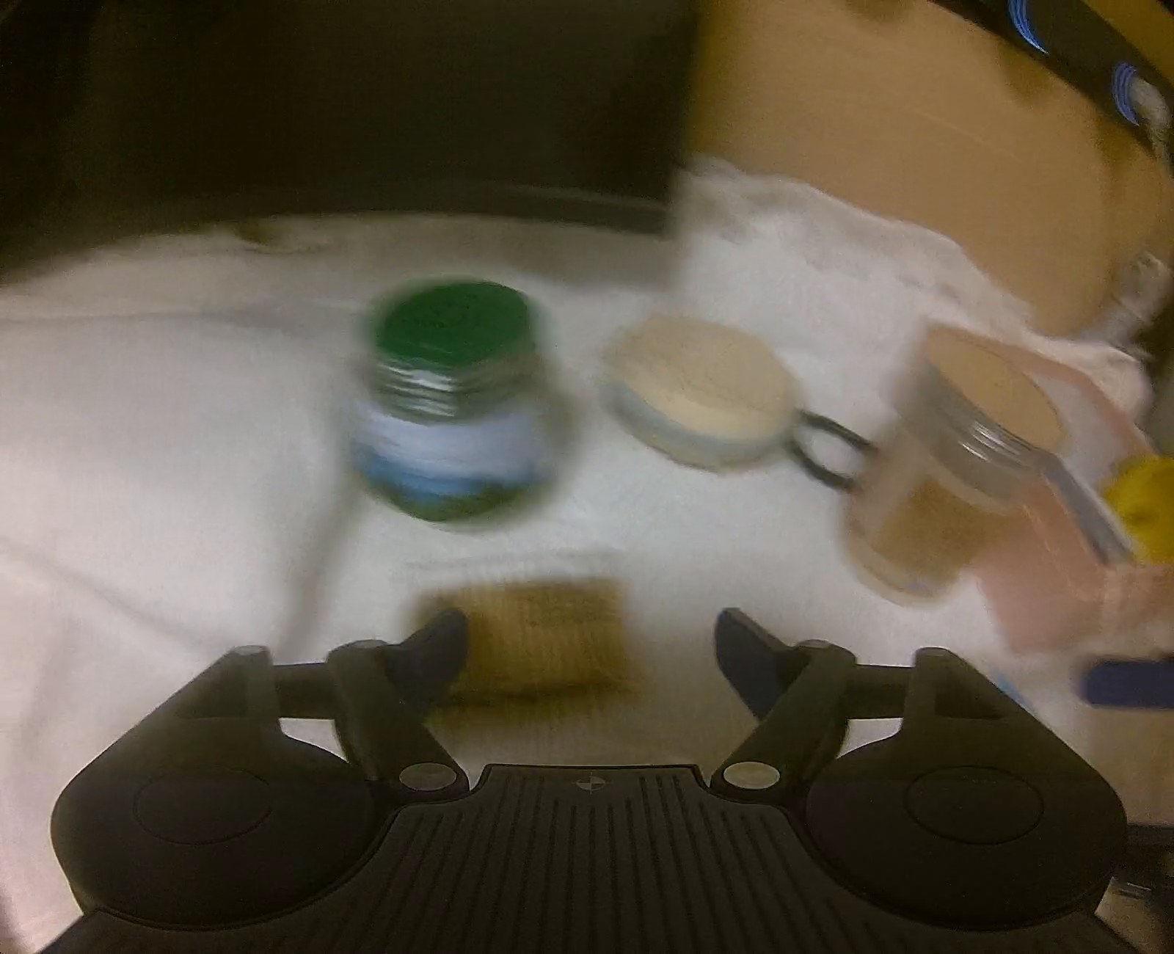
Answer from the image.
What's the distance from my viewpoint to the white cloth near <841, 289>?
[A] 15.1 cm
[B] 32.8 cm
[B] 32.8 cm
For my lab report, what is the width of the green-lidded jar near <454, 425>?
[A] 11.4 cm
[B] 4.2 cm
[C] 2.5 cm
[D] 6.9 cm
[D] 6.9 cm
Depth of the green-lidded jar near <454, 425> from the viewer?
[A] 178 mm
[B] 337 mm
[A] 178 mm
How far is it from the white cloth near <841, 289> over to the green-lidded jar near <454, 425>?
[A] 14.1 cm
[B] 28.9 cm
[B] 28.9 cm
